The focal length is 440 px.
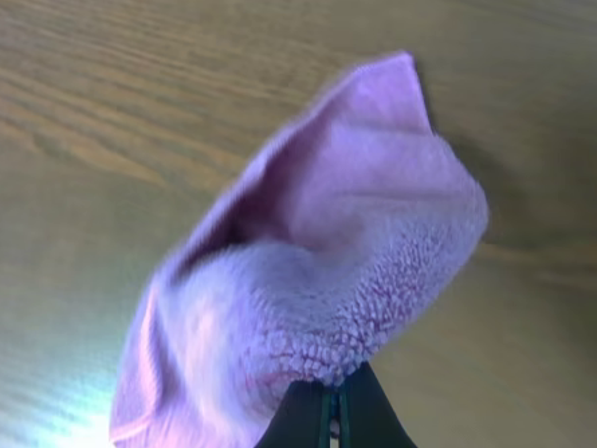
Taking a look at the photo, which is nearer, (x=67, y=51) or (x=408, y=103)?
(x=408, y=103)

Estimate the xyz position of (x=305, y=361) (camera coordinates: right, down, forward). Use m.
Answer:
(0.001, 0.027, 0.085)

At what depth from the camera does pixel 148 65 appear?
32.1cm

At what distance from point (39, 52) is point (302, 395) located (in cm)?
35.1

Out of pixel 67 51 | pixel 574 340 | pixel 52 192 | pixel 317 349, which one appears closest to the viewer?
pixel 317 349

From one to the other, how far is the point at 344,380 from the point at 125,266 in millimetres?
246

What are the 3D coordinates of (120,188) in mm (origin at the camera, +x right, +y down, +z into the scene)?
(-120, -24, 303)

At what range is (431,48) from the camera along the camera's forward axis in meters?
0.314

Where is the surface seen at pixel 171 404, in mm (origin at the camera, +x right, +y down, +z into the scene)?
(-71, 101, 246)

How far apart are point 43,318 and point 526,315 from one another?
0.310m

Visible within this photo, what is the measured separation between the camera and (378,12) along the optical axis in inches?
12.68

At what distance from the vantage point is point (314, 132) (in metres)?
0.291

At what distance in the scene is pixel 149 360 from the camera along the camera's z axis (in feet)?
0.813

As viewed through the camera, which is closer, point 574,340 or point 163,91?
point 574,340

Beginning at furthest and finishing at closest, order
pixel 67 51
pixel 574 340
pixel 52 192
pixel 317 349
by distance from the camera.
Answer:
1. pixel 67 51
2. pixel 52 192
3. pixel 574 340
4. pixel 317 349

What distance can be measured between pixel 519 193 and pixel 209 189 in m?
0.212

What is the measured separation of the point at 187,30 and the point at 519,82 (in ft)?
0.809

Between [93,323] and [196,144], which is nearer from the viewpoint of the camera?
[93,323]

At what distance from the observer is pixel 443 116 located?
30.3cm

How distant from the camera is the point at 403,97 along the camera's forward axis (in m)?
0.297

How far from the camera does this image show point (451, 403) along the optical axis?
263 millimetres

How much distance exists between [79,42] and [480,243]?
320mm

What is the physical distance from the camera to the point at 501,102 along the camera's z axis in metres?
0.303
